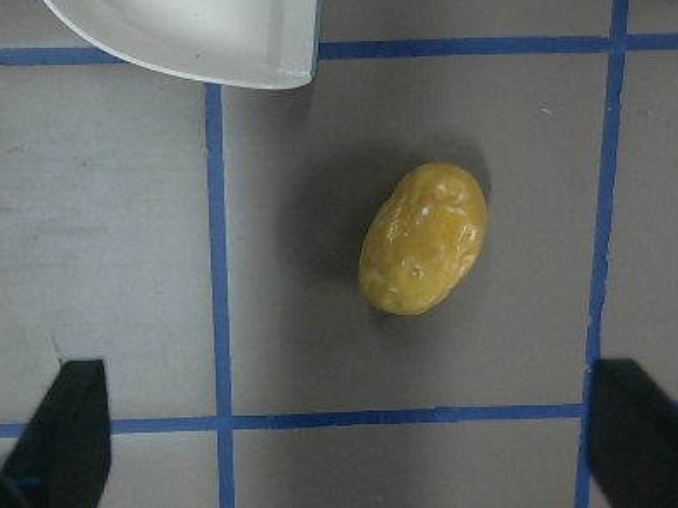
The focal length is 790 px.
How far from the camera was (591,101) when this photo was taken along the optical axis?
0.493 meters

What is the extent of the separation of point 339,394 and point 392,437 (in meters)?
0.045

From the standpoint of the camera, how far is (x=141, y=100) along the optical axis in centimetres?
46.4

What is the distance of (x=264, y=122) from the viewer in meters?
0.474

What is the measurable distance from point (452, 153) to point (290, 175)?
101mm

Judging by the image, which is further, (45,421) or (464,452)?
(464,452)

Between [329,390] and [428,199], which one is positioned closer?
[428,199]

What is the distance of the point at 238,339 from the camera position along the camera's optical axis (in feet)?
1.633

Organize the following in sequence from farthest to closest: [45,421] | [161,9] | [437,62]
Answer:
[437,62] → [161,9] → [45,421]

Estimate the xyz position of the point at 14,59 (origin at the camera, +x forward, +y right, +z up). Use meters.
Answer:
(0.452, -0.193, 0.116)

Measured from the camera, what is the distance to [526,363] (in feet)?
1.703

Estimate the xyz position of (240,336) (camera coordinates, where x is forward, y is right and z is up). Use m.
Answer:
(0.498, -0.062, -0.051)

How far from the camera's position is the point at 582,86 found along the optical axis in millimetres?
491

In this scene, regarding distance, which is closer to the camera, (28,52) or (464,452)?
(28,52)

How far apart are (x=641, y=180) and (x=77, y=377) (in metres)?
0.447

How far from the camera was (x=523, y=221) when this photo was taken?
1.647 feet

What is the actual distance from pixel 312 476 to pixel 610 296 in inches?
8.69

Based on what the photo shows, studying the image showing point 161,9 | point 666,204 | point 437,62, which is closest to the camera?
point 161,9

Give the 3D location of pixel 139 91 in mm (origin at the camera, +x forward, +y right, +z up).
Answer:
(463, -119, 97)

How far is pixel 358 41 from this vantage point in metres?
0.471

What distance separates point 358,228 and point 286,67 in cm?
10.8

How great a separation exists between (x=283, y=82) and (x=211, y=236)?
104 millimetres

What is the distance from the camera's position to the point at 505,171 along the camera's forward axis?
495 millimetres
